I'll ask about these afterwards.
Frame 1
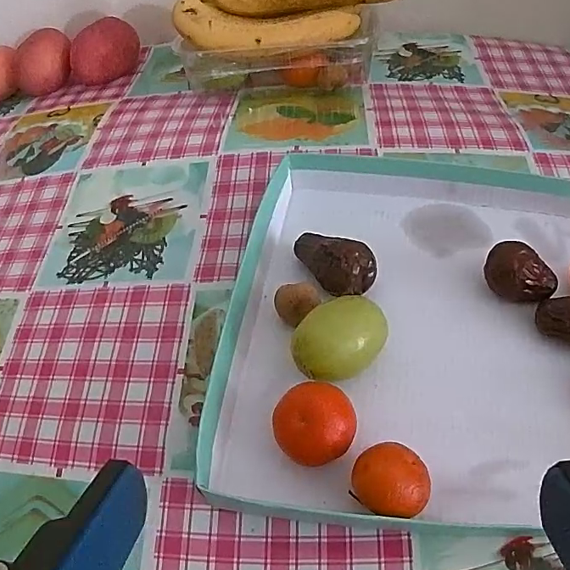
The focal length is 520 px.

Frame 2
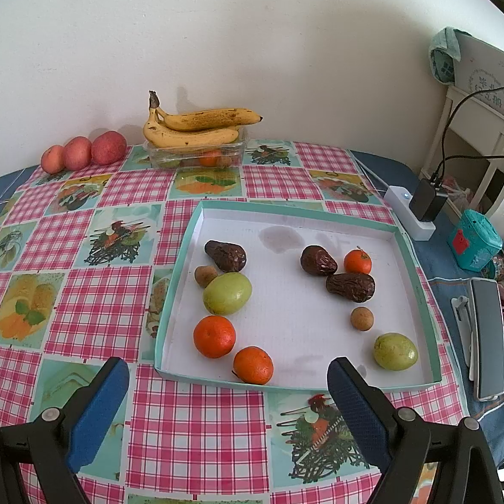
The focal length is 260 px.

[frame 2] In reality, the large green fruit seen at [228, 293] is 0.049 m wide.
